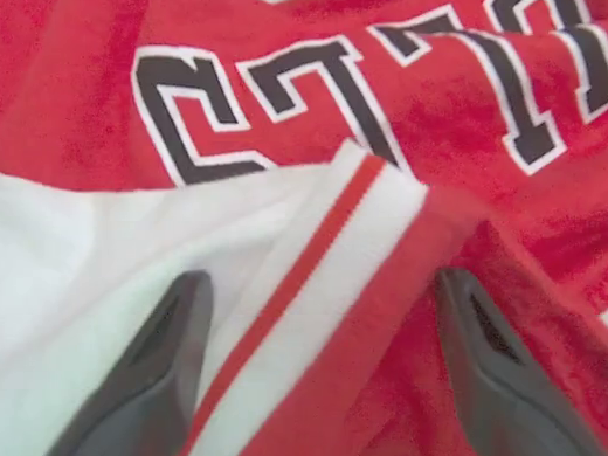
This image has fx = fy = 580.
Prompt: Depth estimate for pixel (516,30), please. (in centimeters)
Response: about 14 cm

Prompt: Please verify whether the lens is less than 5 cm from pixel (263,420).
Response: no

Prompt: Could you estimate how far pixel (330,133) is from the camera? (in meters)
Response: about 0.13 m

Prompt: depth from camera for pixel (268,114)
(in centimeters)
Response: about 14 cm

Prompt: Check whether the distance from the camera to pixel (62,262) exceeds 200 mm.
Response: no

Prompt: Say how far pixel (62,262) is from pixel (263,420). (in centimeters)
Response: about 6 cm

